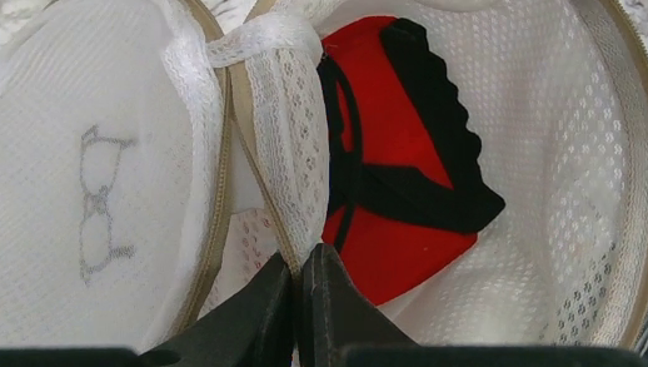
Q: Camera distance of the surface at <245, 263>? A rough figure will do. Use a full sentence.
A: The camera sees the surface at <245, 263> at a depth of 146 millimeters.
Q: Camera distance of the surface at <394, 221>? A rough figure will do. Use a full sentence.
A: The camera sees the surface at <394, 221> at a depth of 277 millimeters.
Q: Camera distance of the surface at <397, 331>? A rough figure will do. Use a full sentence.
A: The camera sees the surface at <397, 331> at a depth of 87 millimeters.
